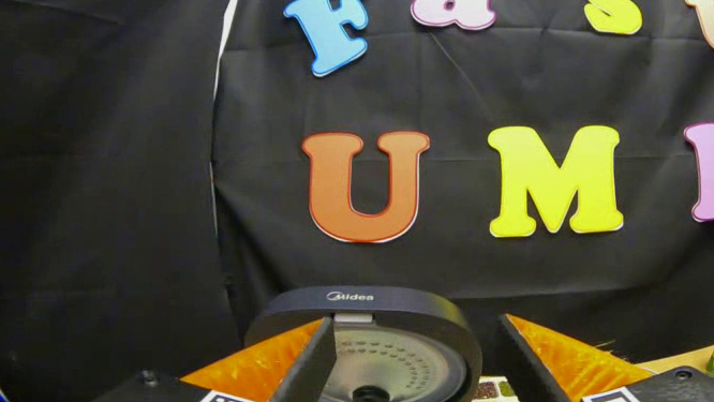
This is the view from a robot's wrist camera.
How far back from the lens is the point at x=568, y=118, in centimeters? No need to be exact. Close to 64 centimeters.
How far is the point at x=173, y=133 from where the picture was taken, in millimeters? The camera is 768 millimeters from the point at x=173, y=133.
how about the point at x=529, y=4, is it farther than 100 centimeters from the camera no
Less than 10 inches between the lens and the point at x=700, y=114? no
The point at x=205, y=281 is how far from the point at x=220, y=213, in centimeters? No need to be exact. Around 21 centimeters, point to point.
